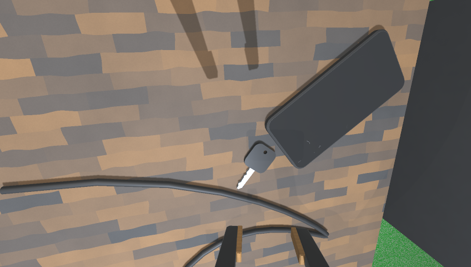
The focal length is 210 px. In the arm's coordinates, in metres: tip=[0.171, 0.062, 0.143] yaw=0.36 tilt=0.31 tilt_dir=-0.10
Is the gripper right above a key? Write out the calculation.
Key: pixel (256, 161)
Where the gripper would land: (226, 148)
Offset right in the image ≈ 0.030 m
Offset up in the image ≈ -0.016 m
Image right, in the arm's axes = (cos(yaw), sin(yaw)) = (cos(0.36), sin(0.36)) = (0.936, 0.352)
Image up, in the arm's axes = (-sin(yaw), cos(yaw)) = (-0.352, 0.936)
Move = offset right × image right + offset up × image up = 0.030 × (0.936, 0.352) + (-0.016) × (-0.352, 0.936) = (0.034, -0.004) m
Goal = tip + move = (0.171, 0.062) + (0.034, -0.004) = (0.205, 0.058) m
Length of the move = √(0.034² + (-0.004)²) = 0.034 m
Lined up (within 0.02 m)? 0.034 ≥ 0.02, so no
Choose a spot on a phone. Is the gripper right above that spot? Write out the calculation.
Phone: pixel (337, 100)
Where the gripper would land: (226, 148)
Offset right in the image ≈ 0.110 m
Offset up in the image ≈ 0.043 m
Image right, in the arm's axes = (cos(yaw), sin(yaw)) = (cos(0.36), sin(0.36)) = (0.936, 0.352)
Image up, in the arm's axes = (-sin(yaw), cos(yaw)) = (-0.352, 0.936)
Move = offset right × image right + offset up × image up = 0.110 × (0.936, 0.352) + 0.043 × (-0.352, 0.936) = (0.088, 0.079) m
Goal = tip + move = (0.171, 0.062) + (0.088, 0.079) = (0.259, 0.141) m
Length of the move = √(0.088² + 0.079²) = 0.118 m
Lined up (within 0.02 m)? 0.118 ≥ 0.02, so no
